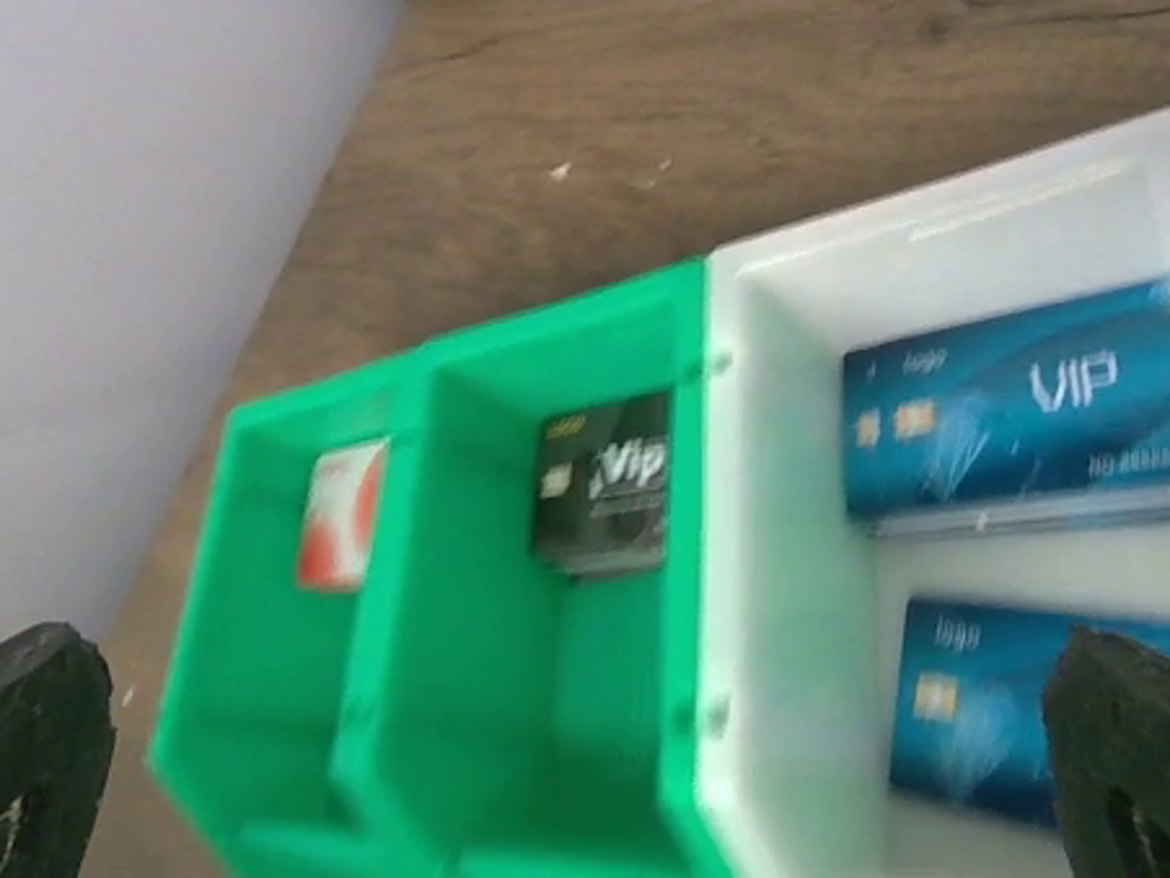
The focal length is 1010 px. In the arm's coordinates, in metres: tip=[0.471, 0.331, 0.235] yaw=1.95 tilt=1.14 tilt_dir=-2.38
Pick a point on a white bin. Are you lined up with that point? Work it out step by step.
White bin: pixel (845, 866)
Where the gripper would land if lowered vertically: (1151, 855)
Offset right in the image ≈ -0.062 m
Offset up in the image ≈ -0.001 m
Image right, in the arm's axes = (cos(yaw), sin(yaw)) = (cos(1.95), sin(1.95)) = (-0.370, 0.929)
Image up, in the arm's axes = (-sin(yaw), cos(yaw)) = (-0.929, -0.370)
Move = offset right × image right + offset up × image up = -0.062 × (-0.370, 0.929) + (-0.001) × (-0.929, -0.370) = (0.024, -0.057) m
New position = tip + move = (0.471, 0.331) + (0.024, -0.057) = (0.495, 0.274) m
Length of the move = √(0.024² + (-0.057)²) = 0.062 m
Lined up (within 0.02 m)? 0.062 ≥ 0.02, so no
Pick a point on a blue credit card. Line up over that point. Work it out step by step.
Blue credit card: pixel (1047, 413)
Where the gripper would land if lowered vertically: (1151, 855)
Offset right in the image ≈ 0.008 m (measured parallel to the ground, though from here the point appears left of the landing spot)
Offset up in the image ≈ 0.102 m
Image right, in the arm's axes = (cos(yaw), sin(yaw)) = (cos(1.95), sin(1.95)) = (-0.370, 0.929)
Image up, in the arm's axes = (-sin(yaw), cos(yaw)) = (-0.929, -0.370)
Move = offset right × image right + offset up × image up = 0.008 × (-0.370, 0.929) + 0.102 × (-0.929, -0.370) = (-0.098, -0.030) m
New position = tip + move = (0.471, 0.331) + (-0.098, -0.030) = (0.373, 0.301) m
Length of the move = √((-0.098)² + (-0.030)²) = 0.102 m
Lined up already (within 0.02 m)? 0.102 ≥ 0.02, so no
